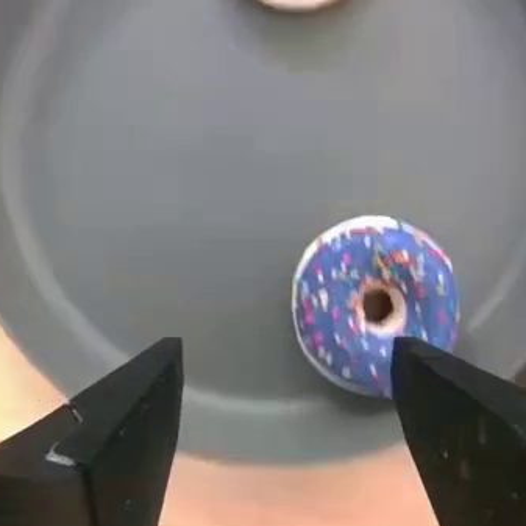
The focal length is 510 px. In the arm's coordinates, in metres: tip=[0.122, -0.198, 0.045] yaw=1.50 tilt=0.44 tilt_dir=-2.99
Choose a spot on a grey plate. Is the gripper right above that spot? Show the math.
Grey plate: at (145, 188)
Spot straight below the gripper: (299, 352)
Error right in the image ≈ -0.050 m
Error up in the image ≈ 0.052 m
Image right, in the arm's axes = (cos(yaw), sin(yaw)) = (cos(1.50), sin(1.50)) = (0.071, 0.997)
Image up, in the arm's axes = (-sin(yaw), cos(yaw)) = (-0.997, 0.071)
Move = error right × image right + error up × image up = -0.050 × (0.071, 0.997) + 0.052 × (-0.997, 0.071) = (-0.055, -0.046) m
Goal = tip + move = (0.122, -0.198) + (-0.055, -0.046) = (0.067, -0.244) m
Length of the move = √((-0.055)² + (-0.046)²) = 0.072 m
Lined up (within 0.02 m)? 0.072 ≥ 0.02, so no
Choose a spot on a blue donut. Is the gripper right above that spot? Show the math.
Blue donut: at (378, 305)
Spot straight below the gripper: (299, 352)
Error right in the image ≈ 0.023 m
Error up in the image ≈ 0.014 m
Image right, in the arm's axes = (cos(yaw), sin(yaw)) = (cos(1.50), sin(1.50)) = (0.071, 0.997)
Image up, in the arm's axes = (-sin(yaw), cos(yaw)) = (-0.997, 0.071)
Move = error right × image right + error up × image up = 0.023 × (0.071, 0.997) + 0.014 × (-0.997, 0.071) = (-0.012, 0.024) m
Goal = tip + move = (0.122, -0.198) + (-0.012, 0.024) = (0.110, -0.174) m
Length of the move = √((-0.012)² + 0.024²) = 0.027 m
Lined up (within 0.02 m)? 0.027 ≥ 0.02, so no
